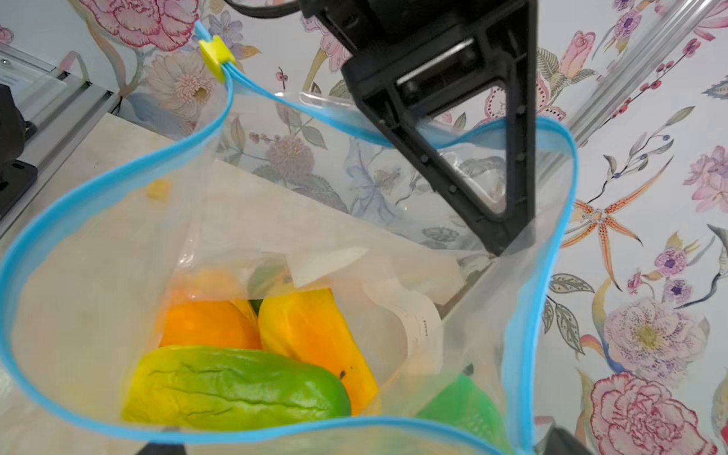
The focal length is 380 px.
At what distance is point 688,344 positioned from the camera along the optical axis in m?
0.474

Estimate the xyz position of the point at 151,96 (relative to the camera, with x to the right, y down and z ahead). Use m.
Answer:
(-0.353, -0.202, 0.641)

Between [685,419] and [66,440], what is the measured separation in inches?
25.95

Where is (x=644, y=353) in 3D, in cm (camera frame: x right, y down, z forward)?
(39.0, 16.4, 51.4)

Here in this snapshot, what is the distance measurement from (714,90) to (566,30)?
22.7cm

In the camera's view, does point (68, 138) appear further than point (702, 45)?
No

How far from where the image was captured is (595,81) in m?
0.686

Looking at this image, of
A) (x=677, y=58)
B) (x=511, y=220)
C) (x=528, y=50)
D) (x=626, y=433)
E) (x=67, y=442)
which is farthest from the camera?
(x=677, y=58)

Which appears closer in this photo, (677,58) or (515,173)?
(515,173)

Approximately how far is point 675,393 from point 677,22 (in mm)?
536

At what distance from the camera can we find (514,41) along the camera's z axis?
11.9 centimetres

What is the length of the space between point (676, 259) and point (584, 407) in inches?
9.41

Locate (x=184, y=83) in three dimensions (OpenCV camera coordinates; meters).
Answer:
(-0.295, -0.219, 0.633)

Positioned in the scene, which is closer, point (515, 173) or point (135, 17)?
point (515, 173)

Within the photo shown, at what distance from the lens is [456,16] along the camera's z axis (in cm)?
12.0

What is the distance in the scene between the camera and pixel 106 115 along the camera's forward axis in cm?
58.9

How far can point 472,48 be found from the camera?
123 millimetres

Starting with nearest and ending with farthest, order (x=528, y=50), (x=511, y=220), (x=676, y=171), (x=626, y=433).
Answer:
(x=528, y=50) < (x=511, y=220) < (x=626, y=433) < (x=676, y=171)

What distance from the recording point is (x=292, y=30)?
59.7 cm

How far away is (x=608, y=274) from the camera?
1.951 feet

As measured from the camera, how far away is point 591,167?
68.6 cm

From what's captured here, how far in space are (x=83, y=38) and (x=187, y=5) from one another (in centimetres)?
16.6

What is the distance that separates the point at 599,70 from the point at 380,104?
712mm
